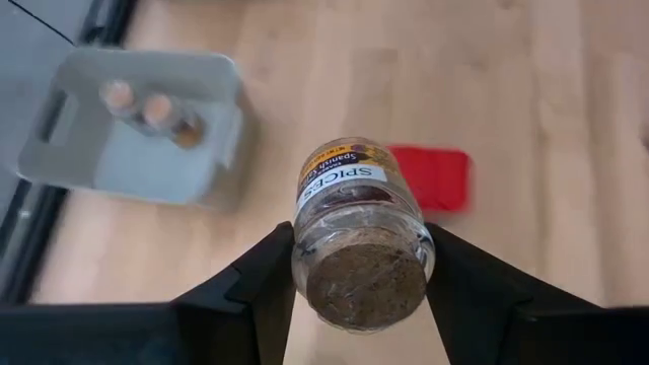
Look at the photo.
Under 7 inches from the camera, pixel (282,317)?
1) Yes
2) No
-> 1)
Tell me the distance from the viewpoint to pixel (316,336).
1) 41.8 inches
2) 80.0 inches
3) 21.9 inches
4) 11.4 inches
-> 4)
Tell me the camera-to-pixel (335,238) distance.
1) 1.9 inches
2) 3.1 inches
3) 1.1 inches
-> 2)
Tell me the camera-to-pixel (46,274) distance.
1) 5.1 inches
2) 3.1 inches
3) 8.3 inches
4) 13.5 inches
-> 4)
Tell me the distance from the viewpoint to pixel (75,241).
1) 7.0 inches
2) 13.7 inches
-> 2)
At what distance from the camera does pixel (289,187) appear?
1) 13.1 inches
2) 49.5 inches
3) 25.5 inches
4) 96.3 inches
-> 1)
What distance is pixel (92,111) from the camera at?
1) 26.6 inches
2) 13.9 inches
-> 2)
